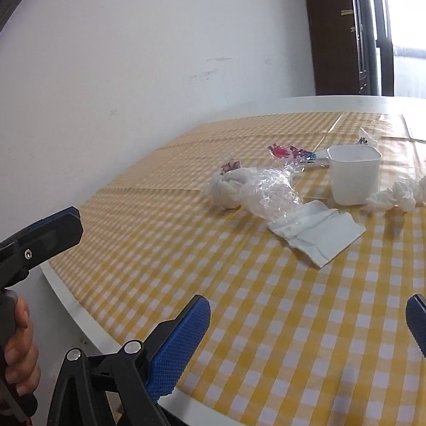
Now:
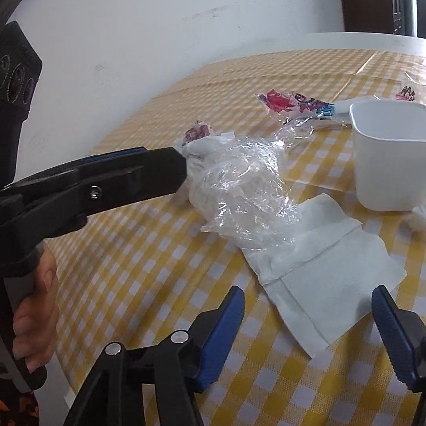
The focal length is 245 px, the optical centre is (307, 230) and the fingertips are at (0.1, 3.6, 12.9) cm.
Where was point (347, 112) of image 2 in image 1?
[324, 157]
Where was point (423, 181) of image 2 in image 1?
[369, 182]
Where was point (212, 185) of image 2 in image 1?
[255, 190]
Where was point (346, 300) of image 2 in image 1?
[334, 240]
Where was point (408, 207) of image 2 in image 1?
[363, 201]
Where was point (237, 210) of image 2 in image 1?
[269, 203]
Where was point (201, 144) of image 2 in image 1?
[237, 172]
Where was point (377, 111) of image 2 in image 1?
[342, 150]
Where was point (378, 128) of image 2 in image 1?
[342, 157]
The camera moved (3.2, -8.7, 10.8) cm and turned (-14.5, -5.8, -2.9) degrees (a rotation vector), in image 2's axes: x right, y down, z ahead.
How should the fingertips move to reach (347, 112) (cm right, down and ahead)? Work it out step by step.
Same point in image 1: (324, 157)
Lens distortion: too large to triangulate
Estimated depth ≈ 22.9 cm
Right of the camera ≈ 4.1 cm
Down from the camera ≈ -12.2 cm
From the fingertips = (right, down, depth) - fingertips = (4.1, -12.2, 22.9) - (0.1, 3.6, 12.9) = (4.0, -15.8, 10.0) cm
Between the fingers? no
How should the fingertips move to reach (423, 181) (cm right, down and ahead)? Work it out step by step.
Same point in image 1: (369, 182)
Lens distortion: noticeable, but triangulation still works here
Corrected for the turn = (369, 182) rotated by (14.5, 5.8, 2.9) degrees = (407, 114)
Shift in y = 114 - 181 = -67 px
Pixels from centre = 114 - 230 = -116 px
Depth = (focal length × move down - pixels from centre × move ahead) / shift = (245 × (-8.7) - (-116) × 10.8) / (-67) = (-2131.5 - (-1252.8)) / (-67) = -878.7 / (-67) = 13.1 cm
Right of the camera ≈ 6.8 cm
Down from the camera ≈ -2.9 cm
From the fingertips = (right, down, depth) - fingertips = (6.8, -2.9, 13.1) - (0.1, 3.6, 12.9) = (6.7, -6.5, 0.2) cm
Between the fingers? no
